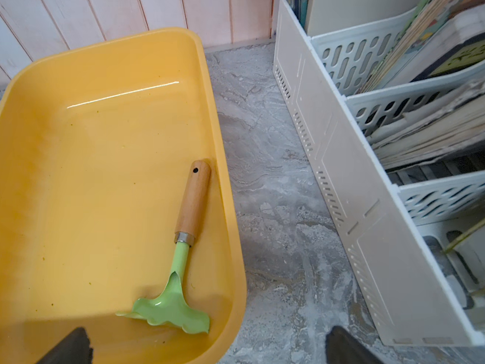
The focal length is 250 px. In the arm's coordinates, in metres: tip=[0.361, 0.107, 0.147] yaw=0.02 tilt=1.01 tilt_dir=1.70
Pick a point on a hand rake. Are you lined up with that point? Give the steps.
Hand rake: pixel (180, 253)
Going straight down, the gripper lands at: (229, 348)
Gap right in the image ≈ -0.050 m
Gap up in the image ≈ 0.075 m
Image right, in the arm's axes = (cos(yaw), sin(yaw)) = (cos(0.02), sin(0.02)) = (1.000, 0.020)
Image up, in the arm's axes = (-sin(yaw), cos(yaw)) = (-0.020, 1.000)
Move = gap right × image right + gap up × image up = -0.050 × (1.000, 0.020) + 0.075 × (-0.020, 1.000) = (-0.052, 0.074) m
Goal = tip + move = (0.361, 0.107) + (-0.052, 0.074) = (0.309, 0.181) m
Length of the move = √((-0.052)² + 0.074²) = 0.090 m
Lined up (within 0.02 m)? 0.090 ≥ 0.02, so no
